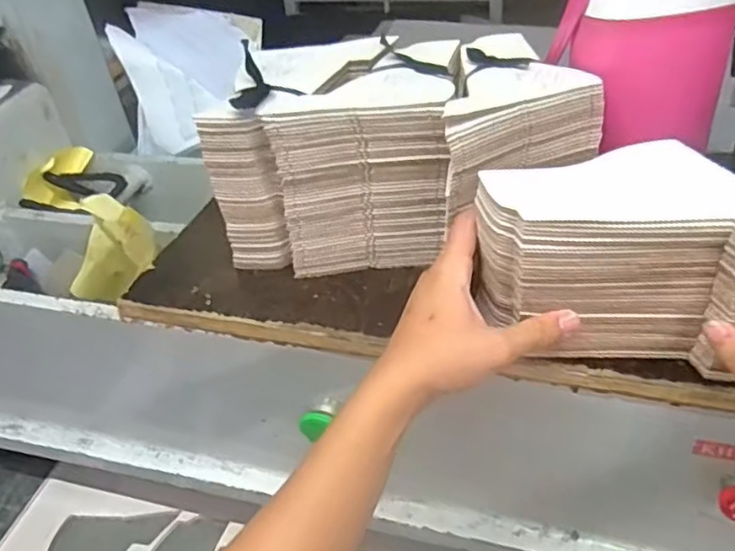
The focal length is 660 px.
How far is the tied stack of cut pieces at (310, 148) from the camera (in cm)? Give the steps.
Edges: (203, 158), (450, 158)
Physical span ≈ 21.5 cm
Span in pixels = 450 - 203 = 247 px
Depth = focal length · physical span / span in pixels = 660 · 21.5 / 247 = 57.4 cm
